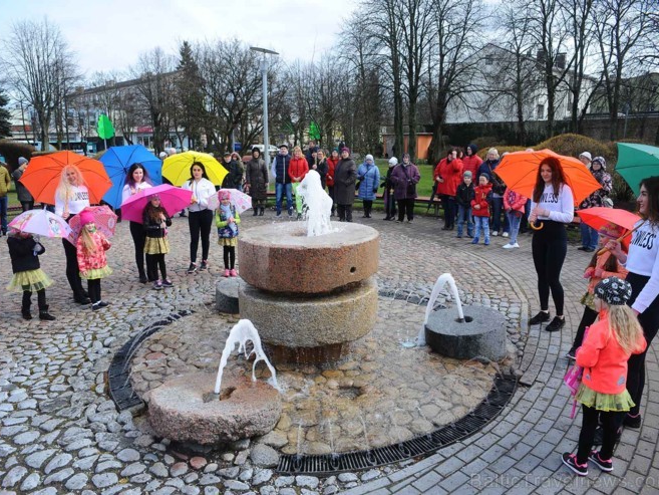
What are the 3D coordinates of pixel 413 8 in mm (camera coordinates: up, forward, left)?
(14012, 27592, -4940)

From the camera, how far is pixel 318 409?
400cm

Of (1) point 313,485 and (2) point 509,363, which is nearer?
(1) point 313,485

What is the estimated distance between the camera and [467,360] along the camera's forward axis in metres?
4.89

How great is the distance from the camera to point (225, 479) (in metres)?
3.20

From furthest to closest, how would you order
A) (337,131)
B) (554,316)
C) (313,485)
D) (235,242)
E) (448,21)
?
(337,131), (448,21), (235,242), (554,316), (313,485)

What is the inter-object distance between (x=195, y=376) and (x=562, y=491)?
2.92 metres

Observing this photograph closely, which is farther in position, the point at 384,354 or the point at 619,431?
the point at 384,354

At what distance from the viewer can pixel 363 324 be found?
4.55m

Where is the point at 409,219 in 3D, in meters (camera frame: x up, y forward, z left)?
(0.82, 13.76, -2.35)

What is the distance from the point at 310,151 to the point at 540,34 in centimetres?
1886

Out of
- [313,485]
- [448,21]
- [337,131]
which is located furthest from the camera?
[337,131]

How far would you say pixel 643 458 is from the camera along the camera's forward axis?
3.34 meters

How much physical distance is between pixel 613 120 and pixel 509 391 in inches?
986

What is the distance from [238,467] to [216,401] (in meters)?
0.54

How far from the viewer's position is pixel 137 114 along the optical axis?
39155 millimetres

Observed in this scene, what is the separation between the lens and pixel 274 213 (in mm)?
15706

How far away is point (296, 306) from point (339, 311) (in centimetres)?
41

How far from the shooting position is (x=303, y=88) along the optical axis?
35.7 metres

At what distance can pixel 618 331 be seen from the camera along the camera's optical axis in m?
3.07

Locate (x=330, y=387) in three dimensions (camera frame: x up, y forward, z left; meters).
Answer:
(-1.30, 4.37, -0.01)

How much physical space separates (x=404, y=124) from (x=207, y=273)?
91.1 feet

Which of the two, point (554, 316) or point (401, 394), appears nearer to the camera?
point (401, 394)
